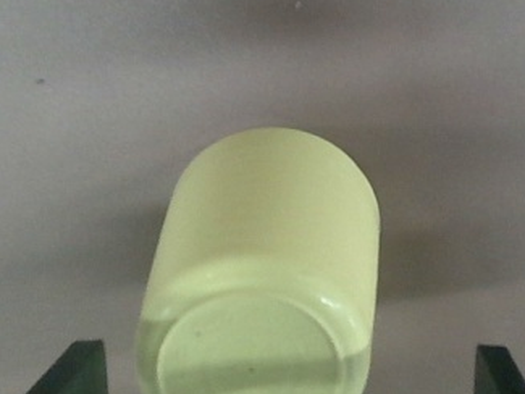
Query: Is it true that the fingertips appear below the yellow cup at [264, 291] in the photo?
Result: Yes.
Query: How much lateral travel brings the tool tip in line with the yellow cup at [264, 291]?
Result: Just about 6 mm to the left.
